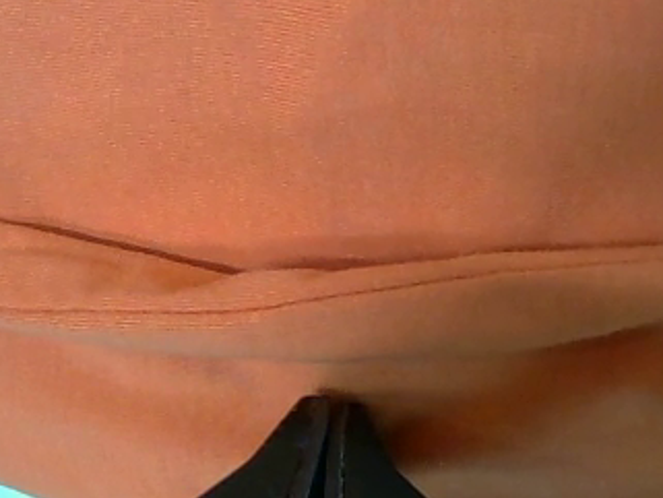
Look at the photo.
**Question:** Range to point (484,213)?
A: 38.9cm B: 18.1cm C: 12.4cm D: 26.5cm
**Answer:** C

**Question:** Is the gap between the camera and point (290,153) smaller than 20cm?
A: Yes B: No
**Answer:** A

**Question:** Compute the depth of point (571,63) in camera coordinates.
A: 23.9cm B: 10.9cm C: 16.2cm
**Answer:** B

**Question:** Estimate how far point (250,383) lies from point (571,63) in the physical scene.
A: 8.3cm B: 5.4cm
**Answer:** A

